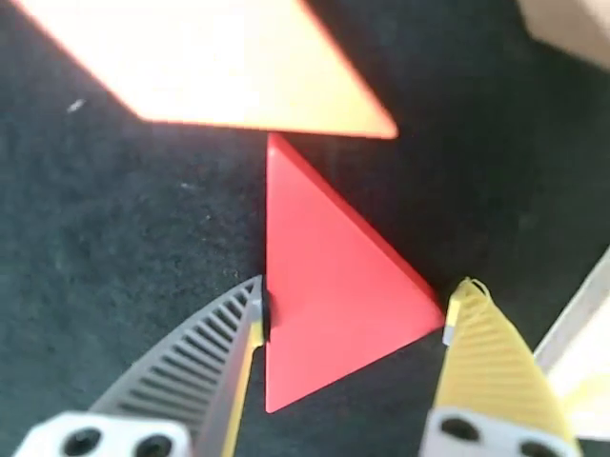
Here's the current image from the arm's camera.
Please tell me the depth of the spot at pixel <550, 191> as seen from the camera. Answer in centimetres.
9.1 cm
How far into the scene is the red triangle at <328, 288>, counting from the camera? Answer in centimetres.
10.4 cm
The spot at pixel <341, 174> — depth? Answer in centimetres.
9.1 cm
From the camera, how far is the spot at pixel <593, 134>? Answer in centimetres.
8.3 cm
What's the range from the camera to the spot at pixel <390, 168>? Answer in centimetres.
9.0 cm
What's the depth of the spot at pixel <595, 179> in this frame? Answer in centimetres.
8.9 cm
